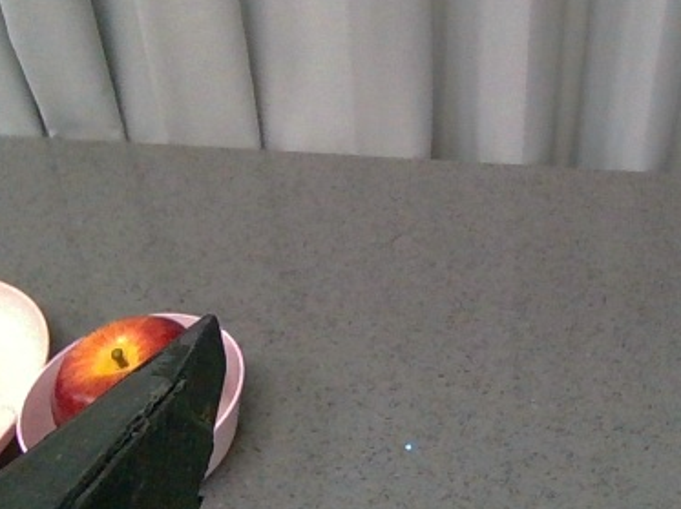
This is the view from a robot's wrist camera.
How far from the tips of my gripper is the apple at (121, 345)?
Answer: ~14.2 in
